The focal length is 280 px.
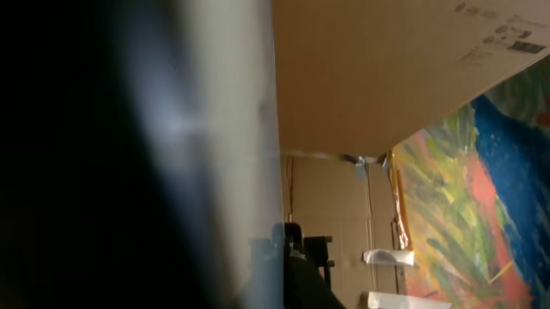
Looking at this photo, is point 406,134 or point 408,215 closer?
point 406,134

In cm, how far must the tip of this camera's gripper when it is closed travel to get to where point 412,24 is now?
50.2

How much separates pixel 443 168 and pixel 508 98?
57.0 centimetres

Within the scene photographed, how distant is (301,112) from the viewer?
72.2cm

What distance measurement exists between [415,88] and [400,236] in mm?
599

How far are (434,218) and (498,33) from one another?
2.446 feet

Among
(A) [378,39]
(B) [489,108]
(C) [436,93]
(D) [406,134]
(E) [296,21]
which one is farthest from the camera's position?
(B) [489,108]

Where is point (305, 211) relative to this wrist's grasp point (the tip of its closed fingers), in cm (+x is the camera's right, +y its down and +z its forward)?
(10.5, 16.3, 88.0)

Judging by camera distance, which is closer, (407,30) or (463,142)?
(407,30)

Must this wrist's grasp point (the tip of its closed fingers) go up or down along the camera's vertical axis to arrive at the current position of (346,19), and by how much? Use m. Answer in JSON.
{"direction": "up", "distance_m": 0.254}

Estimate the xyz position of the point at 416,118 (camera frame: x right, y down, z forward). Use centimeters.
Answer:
(38.5, -9.9, 76.0)

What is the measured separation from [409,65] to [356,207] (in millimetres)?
586

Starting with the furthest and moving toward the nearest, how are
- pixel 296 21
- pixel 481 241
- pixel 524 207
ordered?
pixel 524 207, pixel 481 241, pixel 296 21

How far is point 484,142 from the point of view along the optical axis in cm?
120.0

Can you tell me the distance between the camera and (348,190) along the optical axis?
102.2cm

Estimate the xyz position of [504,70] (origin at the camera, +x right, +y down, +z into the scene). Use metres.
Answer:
(0.476, -0.176, 0.576)

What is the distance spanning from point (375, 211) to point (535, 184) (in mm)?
773

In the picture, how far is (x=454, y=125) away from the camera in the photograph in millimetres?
1191

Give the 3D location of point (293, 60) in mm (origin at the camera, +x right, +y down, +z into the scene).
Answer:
(34, -183, 540)

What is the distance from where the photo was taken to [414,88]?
62.7 centimetres

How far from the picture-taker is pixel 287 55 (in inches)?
20.76

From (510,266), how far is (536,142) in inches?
23.92

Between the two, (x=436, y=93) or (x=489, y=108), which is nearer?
(x=436, y=93)

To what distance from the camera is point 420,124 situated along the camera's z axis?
78.7 cm

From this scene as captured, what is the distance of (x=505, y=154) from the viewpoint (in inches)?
47.42

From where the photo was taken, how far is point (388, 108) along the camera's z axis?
0.710 metres
